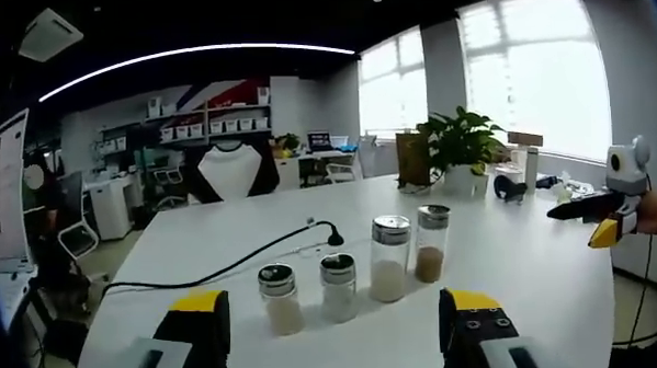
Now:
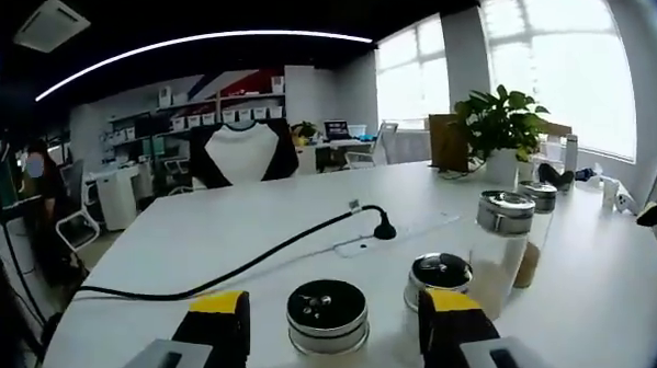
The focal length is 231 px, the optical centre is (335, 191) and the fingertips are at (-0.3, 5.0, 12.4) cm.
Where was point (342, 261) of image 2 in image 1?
[303, 260]
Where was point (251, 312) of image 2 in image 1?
[231, 308]
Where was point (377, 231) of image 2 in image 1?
[330, 240]
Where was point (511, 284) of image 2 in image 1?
[419, 279]
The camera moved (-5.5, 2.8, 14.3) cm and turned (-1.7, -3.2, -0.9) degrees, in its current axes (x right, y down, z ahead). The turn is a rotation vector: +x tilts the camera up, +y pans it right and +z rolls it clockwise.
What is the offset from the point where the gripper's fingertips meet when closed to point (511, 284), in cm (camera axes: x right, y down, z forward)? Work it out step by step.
In image 1: (419, 279)
Lens distortion: too large to triangulate
Depth: about 15.5 cm
Right of the camera: about 16.4 cm
Down from the camera: about 8.7 cm
Offset = (right, down, depth) - fingertips = (16.4, 8.7, 15.5) - (-0.3, 5.0, 12.4) = (16.7, 3.7, 3.1) cm
Would closing now pinch that exact spot? no
